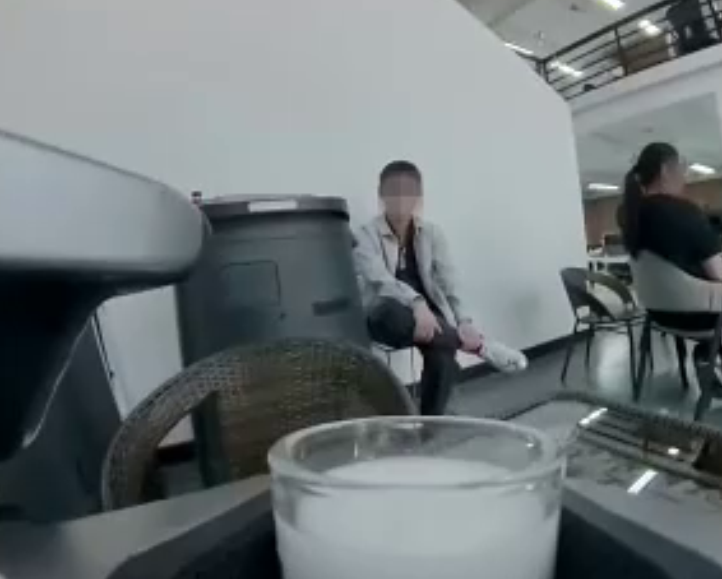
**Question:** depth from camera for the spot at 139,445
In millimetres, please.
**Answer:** 629 millimetres, roughly.

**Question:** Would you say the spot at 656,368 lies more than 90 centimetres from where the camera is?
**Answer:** Yes.

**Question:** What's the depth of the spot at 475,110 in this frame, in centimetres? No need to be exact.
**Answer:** The camera is 208 centimetres from the spot at 475,110.

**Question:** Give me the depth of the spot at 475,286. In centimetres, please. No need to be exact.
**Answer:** About 206 centimetres from the camera.

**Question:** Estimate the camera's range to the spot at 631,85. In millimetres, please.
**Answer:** The depth is 3143 millimetres.

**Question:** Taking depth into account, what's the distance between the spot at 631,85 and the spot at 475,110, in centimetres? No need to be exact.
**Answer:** About 262 centimetres, straight-line.

